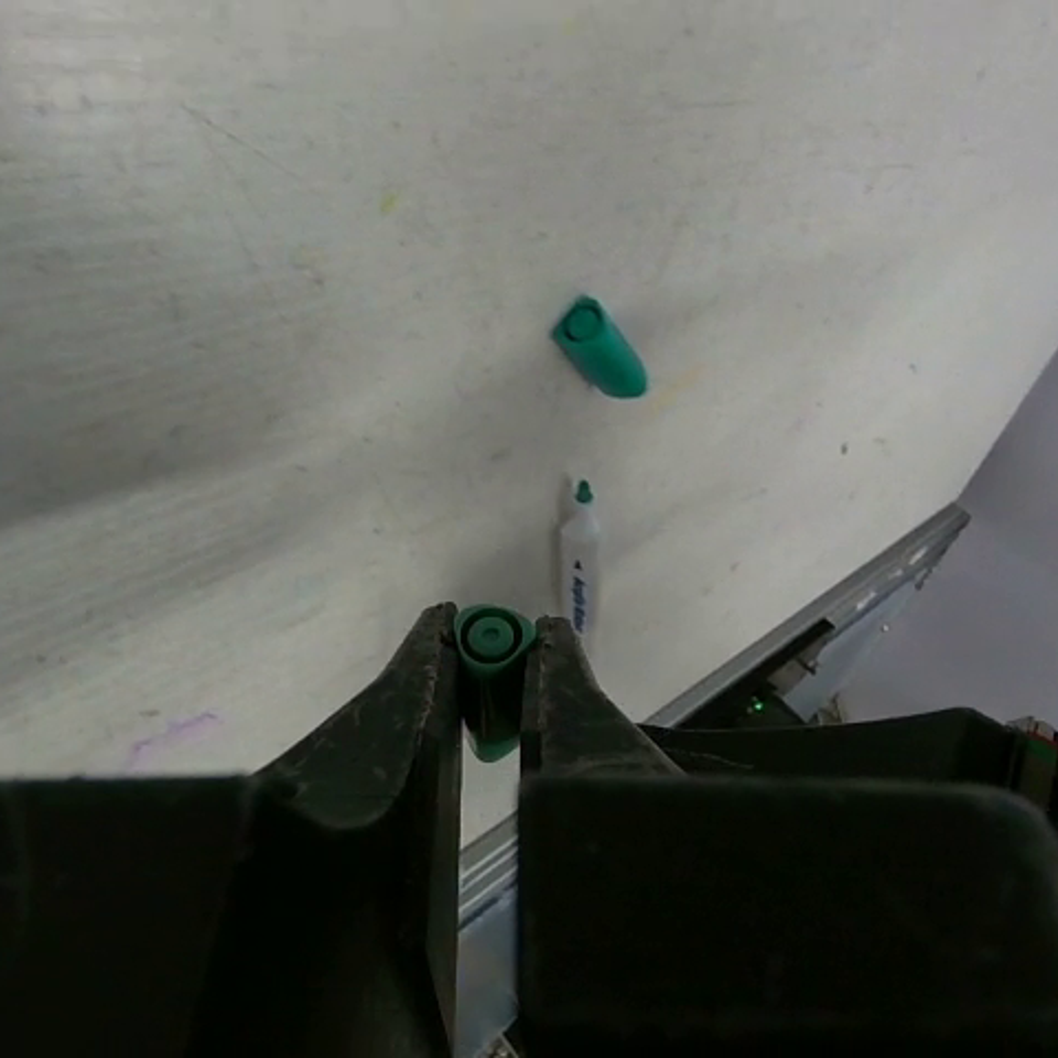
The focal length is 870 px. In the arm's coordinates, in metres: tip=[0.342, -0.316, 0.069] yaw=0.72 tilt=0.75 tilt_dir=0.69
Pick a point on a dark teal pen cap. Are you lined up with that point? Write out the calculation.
Dark teal pen cap: pixel (589, 340)
Where the gripper would land if it went straight down: (333, 469)
Offset right in the picture ≈ 0.061 m
Offset up in the picture ≈ 0.005 m
Picture right, in the arm's axes = (cos(yaw), sin(yaw)) = (cos(0.72), sin(0.72)) = (0.752, 0.659)
Picture up, in the arm's axes = (-sin(yaw), cos(yaw)) = (-0.659, 0.752)
Move = offset right × picture right + offset up × picture up = 0.061 × (0.752, 0.659) + 0.005 × (-0.659, 0.752) = (0.043, 0.044) m
New position = tip + move = (0.342, -0.316) + (0.043, 0.044) = (0.385, -0.272) m
Distance to move = √(0.043² + 0.044²) = 0.062 m
Lined up (within 0.02 m)? 0.062 ≥ 0.02, so no
